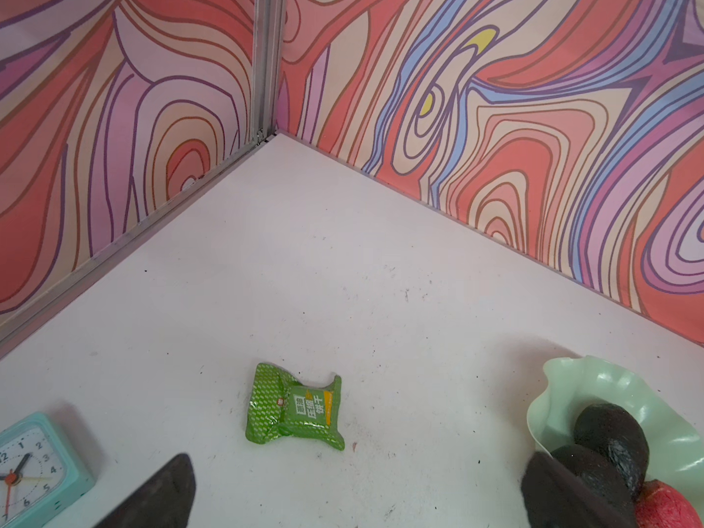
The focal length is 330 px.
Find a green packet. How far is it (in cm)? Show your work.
Location: (289, 407)
Endpoints: (249, 402), (338, 409)
Apparent span = √((338 - 249)² + (409 - 402)²) = 89 px
Actual span ≈ 8.2 cm
Distance from the camera = focal length × actual span / apparent span = 330 × 8.2 / 89 = 30.4 cm
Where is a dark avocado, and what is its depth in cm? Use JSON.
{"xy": [608, 430], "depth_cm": 34.8}
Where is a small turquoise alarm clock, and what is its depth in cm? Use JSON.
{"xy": [9, 485], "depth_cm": 21.4}
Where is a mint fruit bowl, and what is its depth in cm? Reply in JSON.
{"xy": [585, 381], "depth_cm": 38.5}
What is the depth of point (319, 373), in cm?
34.8
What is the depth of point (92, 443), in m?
0.261
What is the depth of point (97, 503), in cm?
24.2
